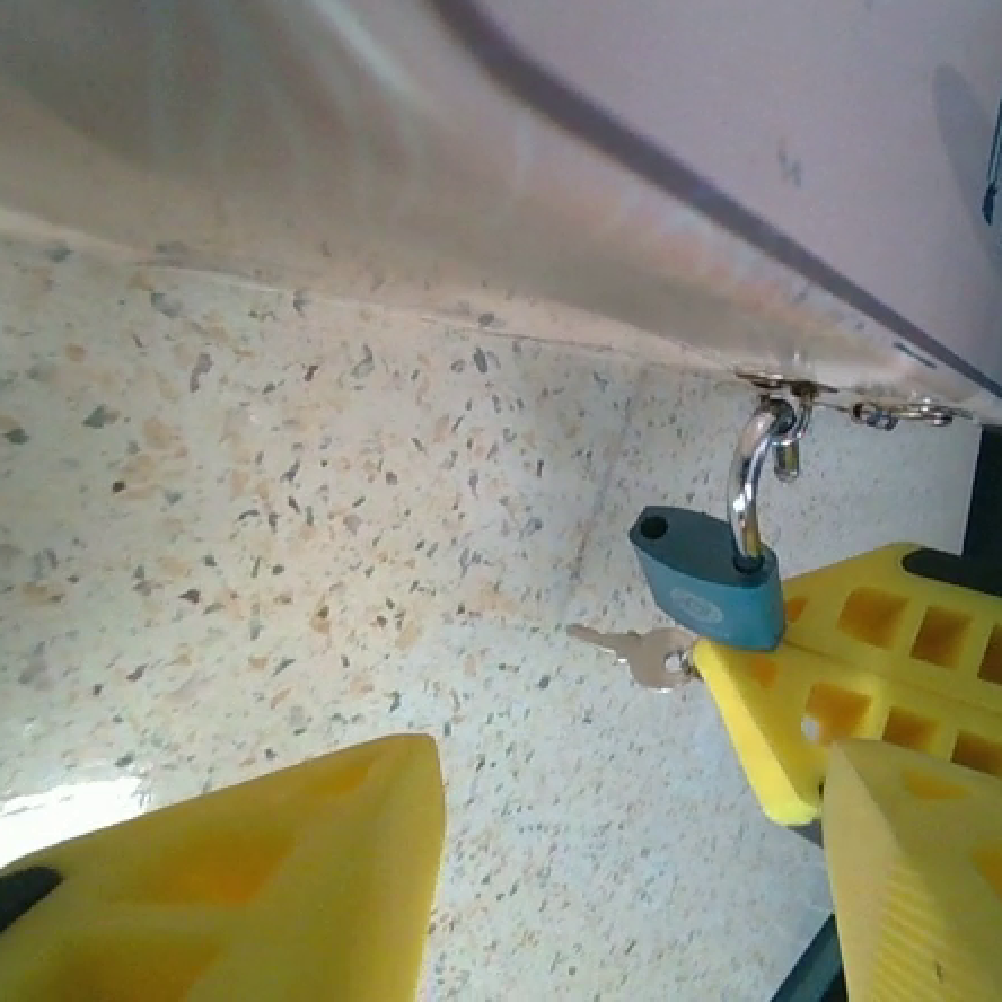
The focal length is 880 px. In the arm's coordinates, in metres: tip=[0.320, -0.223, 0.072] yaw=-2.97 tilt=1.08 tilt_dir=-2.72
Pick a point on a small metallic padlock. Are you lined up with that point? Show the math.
Small metallic padlock: at (714, 574)
Where the gripper would land if lowered vertically: (249, 648)
Offset right in the picture ≈ 0.050 m
Offset up in the picture ≈ 0.005 m
Picture right, in the arm's axes = (cos(yaw), sin(yaw)) = (cos(-2.97), sin(-2.97)) = (-0.985, -0.171)
Picture up, in the arm's axes = (-sin(yaw), cos(yaw)) = (0.171, -0.985)
Move = offset right × picture right + offset up × picture up = 0.050 × (-0.985, -0.171) + 0.005 × (0.171, -0.985) = (-0.048, -0.013) m
Goal = tip + move = (0.320, -0.223) + (-0.048, -0.013) = (0.272, -0.236) m
Distance to move = √((-0.048)² + (-0.013)²) = 0.050 m
Lined up (within 0.02 m)? 0.050 ≥ 0.02, so no
